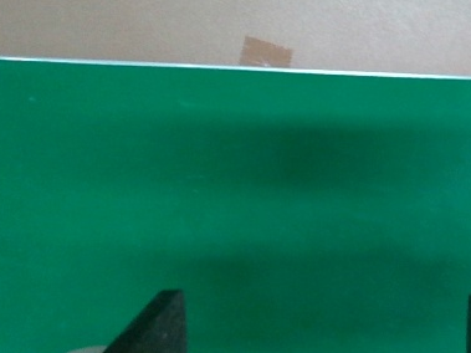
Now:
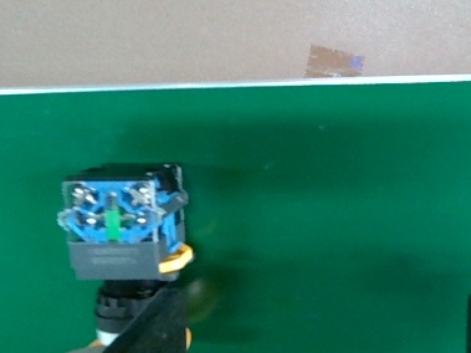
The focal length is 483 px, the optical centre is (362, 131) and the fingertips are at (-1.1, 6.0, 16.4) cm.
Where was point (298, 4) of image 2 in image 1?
out of view
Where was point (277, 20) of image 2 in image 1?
[216, 11]
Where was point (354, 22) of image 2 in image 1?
[286, 18]
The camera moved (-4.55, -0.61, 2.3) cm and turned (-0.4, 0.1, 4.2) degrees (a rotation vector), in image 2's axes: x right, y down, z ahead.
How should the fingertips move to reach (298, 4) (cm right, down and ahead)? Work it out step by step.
Match in image 1: out of view, so can't triangulate
Estimated depth: about 25.4 cm
Right of the camera = (x - centre x) * depth / focal length = (298 - 362) * 25.4 / 483 = -3.4 cm
Down from the camera = (y - centre y) * depth / focal length = (4 - 131) * 25.4 / 483 = -6.7 cm
From the fingertips = (right, down, depth) - fingertips = (-3.4, -6.7, 25.4) - (-1.1, 6.0, 16.4) = (-2.3, -12.7, 9.0) cm
Between the fingers? no
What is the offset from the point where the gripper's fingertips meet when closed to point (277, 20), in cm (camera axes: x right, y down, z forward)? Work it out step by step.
Match in image 1: (216, 11)
Lens distortion: small
Corrected for the turn = (216, 11) rotated by (0.4, -0.1, -4.2) degrees = (206, 18)
Disparity in x = 206 - 277 = -71 px
Pixels from centre = 206 - 362 = -156 px
Depth = (focal length * move right - pixels from centre * move ahead) / disparity = (483 * (-4.55) - (-156) * 2.3) / (-71) = (-2197.65 - (-358.8)) / (-71) = -1838.85 / (-71) = 25.9 cm
Right of the camera = (x - centre x) * depth / focal length = (277 - 362) * 25.9 / 483 = -4.6 cm
Down from the camera = (y - centre y) * depth / focal length = (20 - 131) * 25.9 / 483 = -6.0 cm
From the fingertips = (right, down, depth) - fingertips = (-4.6, -6.0, 25.9) - (-1.1, 6.0, 16.4) = (-3.5, -12.0, 9.5) cm
Between the fingers? no
